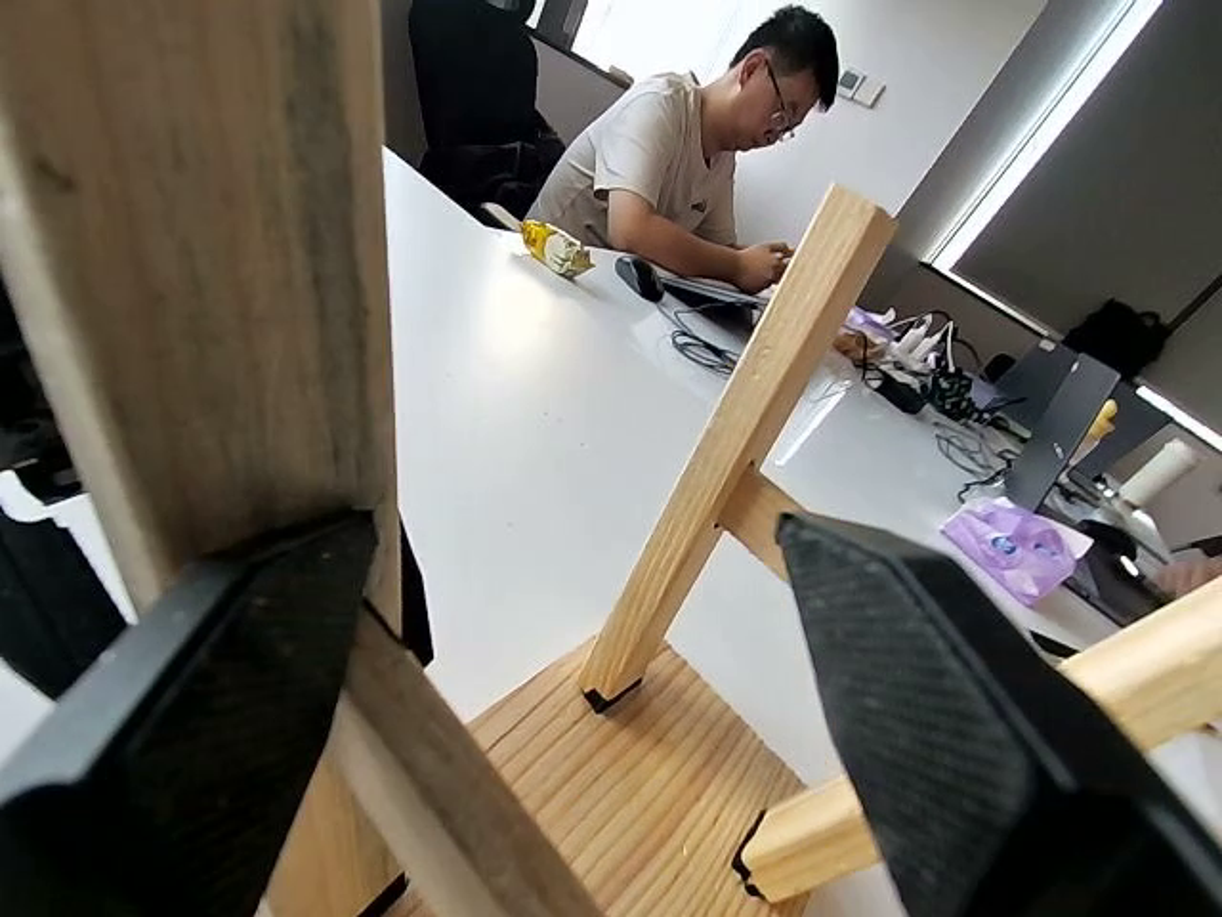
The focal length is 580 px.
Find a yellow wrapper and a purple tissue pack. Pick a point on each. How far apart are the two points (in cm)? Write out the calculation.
Yellow wrapper: at (548, 243), depth ~ 75.4 cm
Purple tissue pack: at (1028, 553), depth ~ 63.5 cm
Offset across the image ~ 66.1 cm
Depth offset = 75.4 - 63.5 = 11.9 cm
Straight-line distance = sqrt(offset across the image**2 + depth offset**2) = sqrt(66.1**2 + 11.9**2) = 67.2 cm
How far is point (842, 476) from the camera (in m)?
0.677
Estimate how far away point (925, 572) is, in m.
0.070
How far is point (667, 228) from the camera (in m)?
1.039
